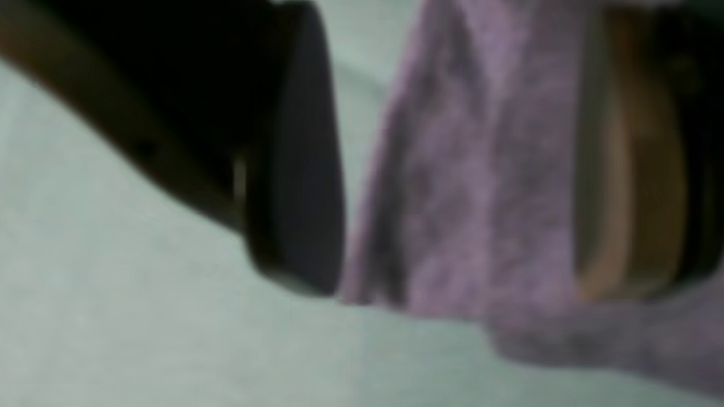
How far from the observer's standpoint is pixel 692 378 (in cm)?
18.1

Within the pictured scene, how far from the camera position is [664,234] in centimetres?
7.3

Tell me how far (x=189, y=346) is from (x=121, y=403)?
0.043 metres

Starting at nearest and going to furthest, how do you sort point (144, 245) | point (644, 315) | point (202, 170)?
point (202, 170) → point (644, 315) → point (144, 245)

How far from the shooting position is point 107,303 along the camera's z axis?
30.3 cm

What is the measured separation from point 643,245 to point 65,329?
288 millimetres

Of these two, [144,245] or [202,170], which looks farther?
[144,245]

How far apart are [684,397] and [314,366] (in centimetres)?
12.4

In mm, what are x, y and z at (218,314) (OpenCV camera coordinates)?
(-53, 41, 273)

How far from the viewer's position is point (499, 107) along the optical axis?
168 millimetres

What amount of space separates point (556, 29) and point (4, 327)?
277 mm

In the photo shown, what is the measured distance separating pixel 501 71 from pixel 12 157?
23.9 centimetres

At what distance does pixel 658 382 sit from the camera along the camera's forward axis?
0.190m

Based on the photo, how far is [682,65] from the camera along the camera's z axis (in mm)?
73

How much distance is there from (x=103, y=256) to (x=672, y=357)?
0.223 meters

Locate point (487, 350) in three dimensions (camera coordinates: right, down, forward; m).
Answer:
(0.039, 0.046, 0.218)

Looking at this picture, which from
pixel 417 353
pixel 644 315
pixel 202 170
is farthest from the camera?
pixel 417 353

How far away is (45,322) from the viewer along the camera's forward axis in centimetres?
32.0

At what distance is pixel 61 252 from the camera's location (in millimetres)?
315

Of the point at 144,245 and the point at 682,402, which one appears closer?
the point at 682,402

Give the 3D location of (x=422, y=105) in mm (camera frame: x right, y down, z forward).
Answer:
(17, -28, 203)

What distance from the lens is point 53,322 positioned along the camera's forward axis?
1.045 ft
